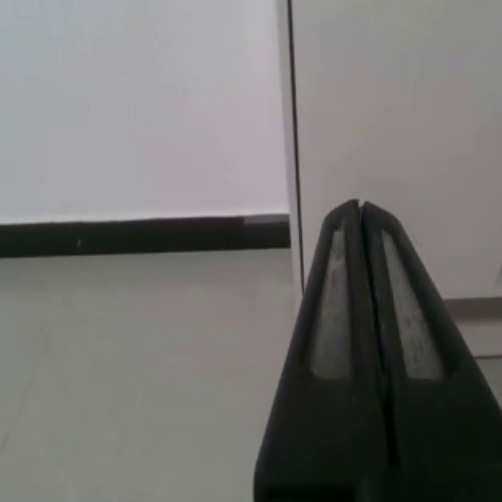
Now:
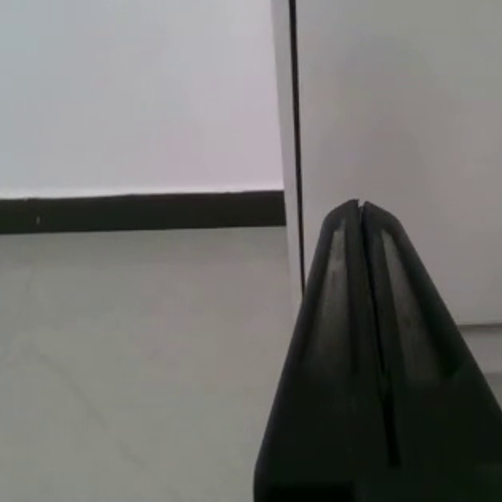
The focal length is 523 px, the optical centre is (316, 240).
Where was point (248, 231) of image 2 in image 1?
[257, 250]
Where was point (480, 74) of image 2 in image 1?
[419, 75]
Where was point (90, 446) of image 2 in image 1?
[121, 417]
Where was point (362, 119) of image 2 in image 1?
[341, 109]
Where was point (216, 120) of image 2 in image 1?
[233, 153]
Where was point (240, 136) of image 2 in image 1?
[252, 166]
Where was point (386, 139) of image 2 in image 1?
[359, 125]
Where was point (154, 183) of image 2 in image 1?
[179, 208]
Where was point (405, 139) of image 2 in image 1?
[372, 125]
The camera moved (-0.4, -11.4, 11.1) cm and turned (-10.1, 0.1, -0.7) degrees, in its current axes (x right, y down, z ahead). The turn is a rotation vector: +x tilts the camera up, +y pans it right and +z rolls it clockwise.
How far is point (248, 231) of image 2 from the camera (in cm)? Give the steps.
Same point in image 1: (257, 250)
Lens distortion: small
With the camera's turn undone = (257, 250) rotated by (10.1, -0.1, 0.7) degrees = (256, 156)
Parallax in y = 156 - 231 = -75 px
Pixels from centre = 156 - 240 = -84 px
Depth = (focal length * move down - pixels from centre * move ahead) / parallax = (523 * (-11.4) - (-84) * 11.1) / (-75) = (-5962.2 - (-932.4)) / (-75) = -5029.8 / (-75) = 67.1 cm
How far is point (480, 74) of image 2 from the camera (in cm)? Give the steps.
Same point in image 1: (419, 75)
Lens distortion: small
With the camera's turn undone = (419, 75) rotated by (10.1, -0.1, 0.7) degrees = (429, -32)
Parallax in y = -32 - 74 = -106 px
Pixels from centre = -32 - 240 = -272 px
Depth = (focal length * move down - pixels from centre * move ahead) / parallax = (523 * (-11.4) - (-272) * 11.1) / (-106) = (-5962.2 - (-3019.2)) / (-106) = -2943 / (-106) = 27.8 cm
